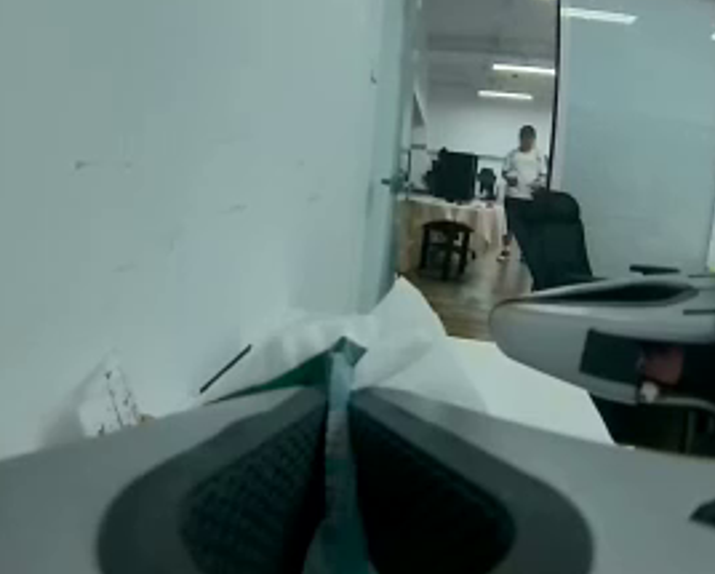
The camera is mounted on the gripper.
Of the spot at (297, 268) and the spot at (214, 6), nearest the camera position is the spot at (214, 6).
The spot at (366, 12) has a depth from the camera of 107 cm.
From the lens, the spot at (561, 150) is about 199 cm away.
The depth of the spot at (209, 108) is 43 cm.
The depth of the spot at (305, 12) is 64 cm.
